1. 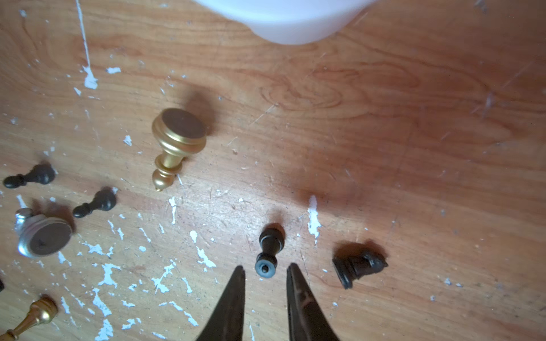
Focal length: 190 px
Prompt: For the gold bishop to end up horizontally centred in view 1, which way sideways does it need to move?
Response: right

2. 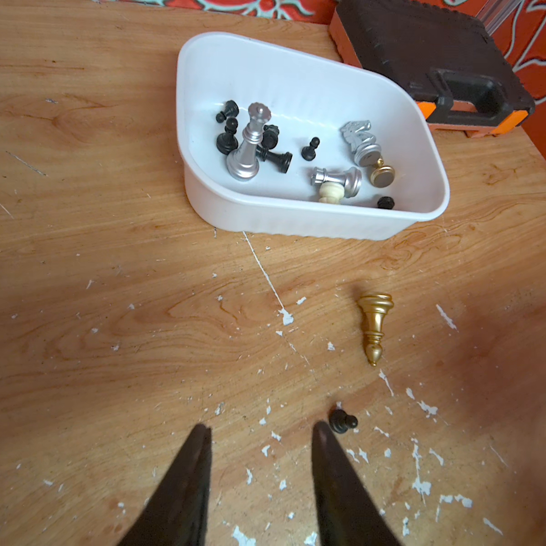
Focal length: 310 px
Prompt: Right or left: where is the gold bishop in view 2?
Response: right

